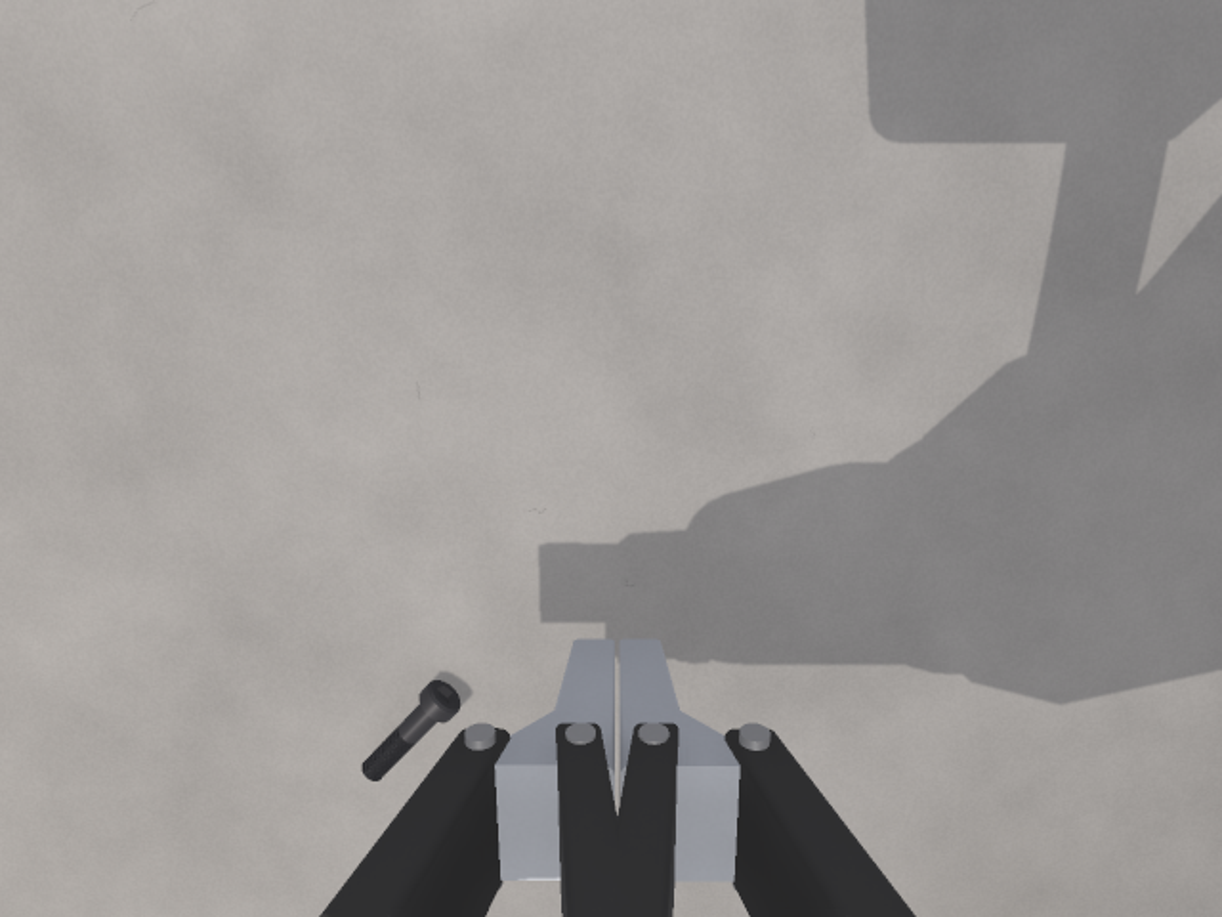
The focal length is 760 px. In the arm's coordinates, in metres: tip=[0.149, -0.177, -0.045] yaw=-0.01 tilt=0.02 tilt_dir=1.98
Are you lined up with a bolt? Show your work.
Bolt: at (413, 726)
Where the gripper would land: (618, 627)
Error right in the picture ≈ -0.047 m
Error up in the picture ≈ -0.021 m
Picture right, in the arm's axes = (cos(yaw), sin(yaw)) = (cos(-0.01), sin(-0.01)) = (1.000, -0.010)
Picture up, in the arm's axes = (-sin(yaw), cos(yaw)) = (0.010, 1.000)
Move = error right × picture right + error up × picture up = -0.047 × (1.000, -0.010) + (-0.021) × (0.010, 1.000) = (-0.047, -0.021) m
Target = tip + move = (0.149, -0.177) + (-0.047, -0.021) = (0.102, -0.198) m
Distance to move = √((-0.047)² + (-0.021)²) = 0.051 m
Lined up (within 0.02 m)? 0.051 ≥ 0.02, so no
